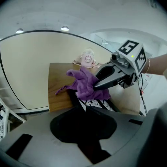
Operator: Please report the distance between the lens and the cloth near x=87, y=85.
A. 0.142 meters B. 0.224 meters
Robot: A
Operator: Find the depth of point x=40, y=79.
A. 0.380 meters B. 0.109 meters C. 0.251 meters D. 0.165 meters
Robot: A
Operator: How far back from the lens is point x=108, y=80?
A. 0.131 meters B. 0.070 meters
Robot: A
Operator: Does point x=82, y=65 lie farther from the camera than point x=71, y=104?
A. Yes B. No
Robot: A
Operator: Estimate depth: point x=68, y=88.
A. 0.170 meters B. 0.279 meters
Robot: A
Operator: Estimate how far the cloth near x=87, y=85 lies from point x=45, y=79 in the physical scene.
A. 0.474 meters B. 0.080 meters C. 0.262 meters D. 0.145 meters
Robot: A
